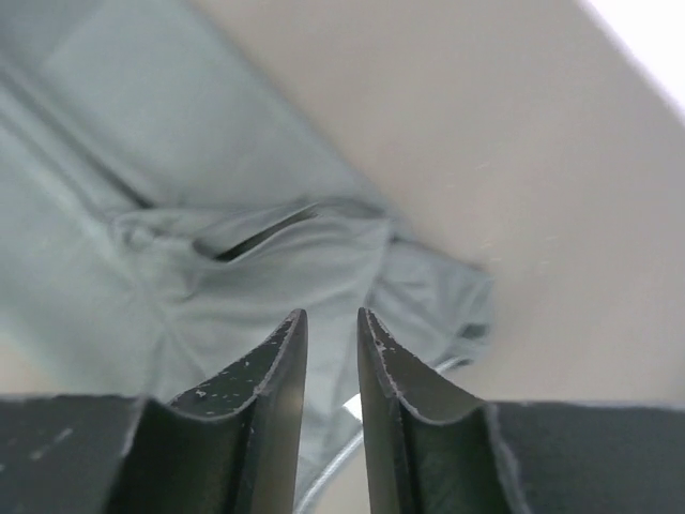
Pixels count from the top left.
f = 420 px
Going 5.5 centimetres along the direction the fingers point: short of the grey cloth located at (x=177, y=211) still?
Yep.

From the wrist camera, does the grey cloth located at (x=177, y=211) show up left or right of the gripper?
left

